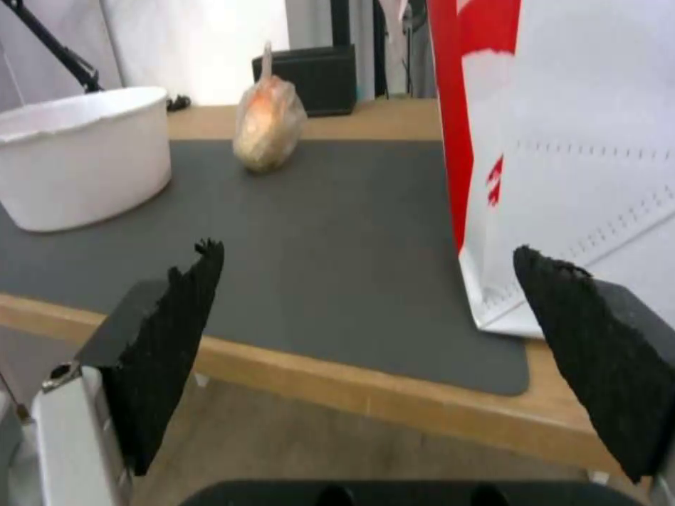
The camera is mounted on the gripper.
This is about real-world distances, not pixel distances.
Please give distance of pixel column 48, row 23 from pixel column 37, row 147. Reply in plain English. As the crow flies, pixel column 48, row 23 to pixel column 37, row 147 is 84.9 centimeters.
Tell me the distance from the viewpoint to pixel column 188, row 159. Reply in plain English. Relative to the camera, pixel column 188, row 159 sits at a depth of 61.5 centimeters.
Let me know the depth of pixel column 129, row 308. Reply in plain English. From where the picture was taken, pixel column 129, row 308 is about 8.8 centimeters away.
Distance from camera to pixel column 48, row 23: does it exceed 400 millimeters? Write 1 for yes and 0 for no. 1
